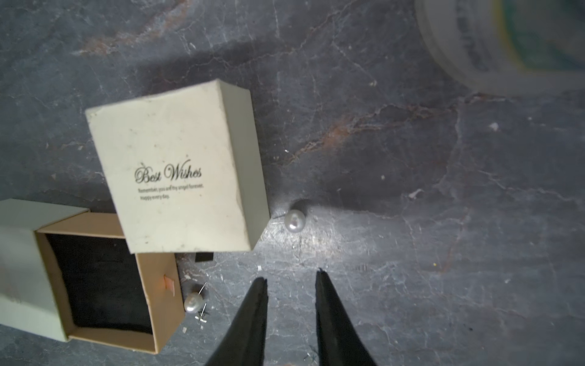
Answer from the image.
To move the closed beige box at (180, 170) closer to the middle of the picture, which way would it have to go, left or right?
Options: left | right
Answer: right
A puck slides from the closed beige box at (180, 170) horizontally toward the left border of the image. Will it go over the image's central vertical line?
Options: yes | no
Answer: no
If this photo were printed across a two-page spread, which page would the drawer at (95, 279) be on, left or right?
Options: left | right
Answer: left
